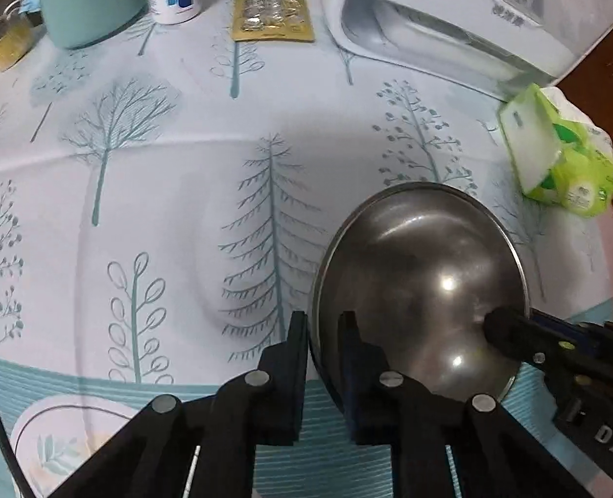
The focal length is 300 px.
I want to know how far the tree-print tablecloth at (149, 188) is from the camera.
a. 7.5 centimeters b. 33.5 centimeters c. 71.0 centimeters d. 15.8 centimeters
d
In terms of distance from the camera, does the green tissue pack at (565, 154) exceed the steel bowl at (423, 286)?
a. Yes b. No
a
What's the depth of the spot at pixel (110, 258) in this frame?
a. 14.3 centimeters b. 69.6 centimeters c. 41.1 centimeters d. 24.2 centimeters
a
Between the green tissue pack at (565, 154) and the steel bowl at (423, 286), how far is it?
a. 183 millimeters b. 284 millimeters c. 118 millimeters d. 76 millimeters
a
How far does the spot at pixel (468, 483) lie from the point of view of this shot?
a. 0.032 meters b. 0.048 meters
b
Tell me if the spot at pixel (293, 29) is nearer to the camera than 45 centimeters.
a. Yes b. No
a
